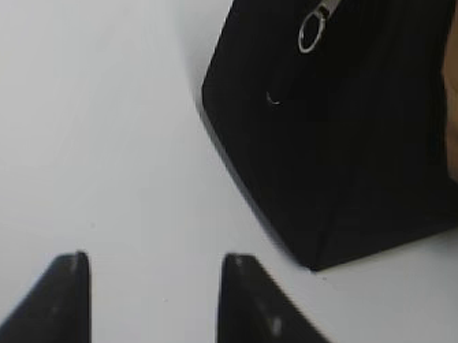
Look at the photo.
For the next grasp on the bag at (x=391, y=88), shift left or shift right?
Easy: right.
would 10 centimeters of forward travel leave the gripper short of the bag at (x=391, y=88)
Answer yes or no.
Yes.
